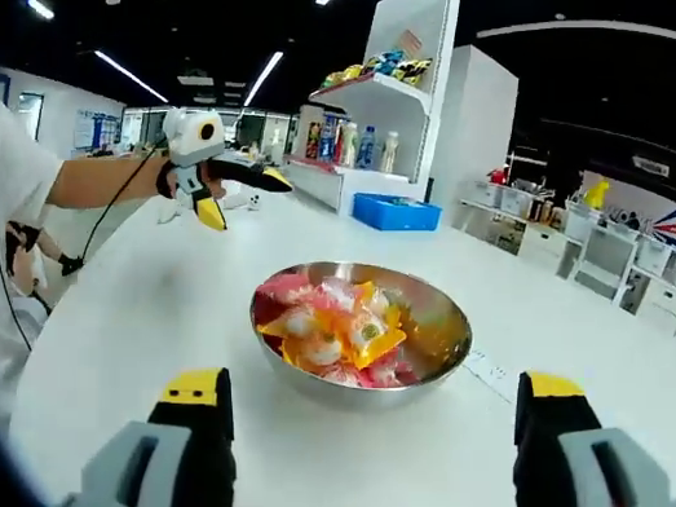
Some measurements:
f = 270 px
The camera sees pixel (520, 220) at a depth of 192.8 cm.
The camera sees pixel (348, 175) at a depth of 93.4 cm.
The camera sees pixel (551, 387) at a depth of 7.1 cm.
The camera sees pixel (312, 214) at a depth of 94.6 cm.
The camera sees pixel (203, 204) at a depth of 27.6 cm.
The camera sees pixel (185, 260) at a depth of 47.0 cm.
